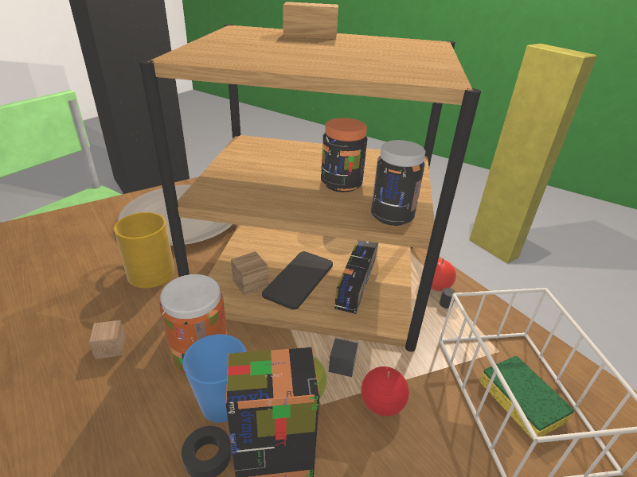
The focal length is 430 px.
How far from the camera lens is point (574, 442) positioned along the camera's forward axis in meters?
0.483

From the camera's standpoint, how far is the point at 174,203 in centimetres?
62.0

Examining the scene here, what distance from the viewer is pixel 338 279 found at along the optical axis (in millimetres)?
821

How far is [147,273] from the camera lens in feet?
2.575

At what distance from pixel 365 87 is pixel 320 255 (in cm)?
44.5

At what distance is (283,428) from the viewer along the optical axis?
46.3cm

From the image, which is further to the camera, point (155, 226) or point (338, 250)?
point (338, 250)

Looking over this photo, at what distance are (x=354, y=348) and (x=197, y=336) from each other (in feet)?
0.768

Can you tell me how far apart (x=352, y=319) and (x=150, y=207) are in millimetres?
581

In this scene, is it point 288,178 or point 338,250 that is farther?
point 338,250

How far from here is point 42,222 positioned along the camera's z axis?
0.965 metres

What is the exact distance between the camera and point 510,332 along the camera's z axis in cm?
74.9

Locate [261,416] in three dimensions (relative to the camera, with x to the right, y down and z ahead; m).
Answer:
(-0.059, 0.184, 0.444)

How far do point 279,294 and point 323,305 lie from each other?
0.081 meters

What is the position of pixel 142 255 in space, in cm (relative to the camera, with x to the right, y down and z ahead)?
(-31.1, 3.0, 76.1)

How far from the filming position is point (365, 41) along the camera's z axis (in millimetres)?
681

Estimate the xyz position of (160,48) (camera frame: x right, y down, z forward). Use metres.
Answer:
(-0.784, -0.946, 2.130)

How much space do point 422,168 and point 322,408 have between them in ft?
1.190

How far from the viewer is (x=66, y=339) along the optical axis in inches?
27.31

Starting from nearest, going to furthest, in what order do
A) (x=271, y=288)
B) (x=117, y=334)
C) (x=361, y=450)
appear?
(x=361, y=450)
(x=117, y=334)
(x=271, y=288)

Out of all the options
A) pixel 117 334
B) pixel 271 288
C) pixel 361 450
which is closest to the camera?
pixel 361 450

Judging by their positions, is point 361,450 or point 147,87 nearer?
point 147,87

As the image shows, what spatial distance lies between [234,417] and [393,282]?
1.494ft
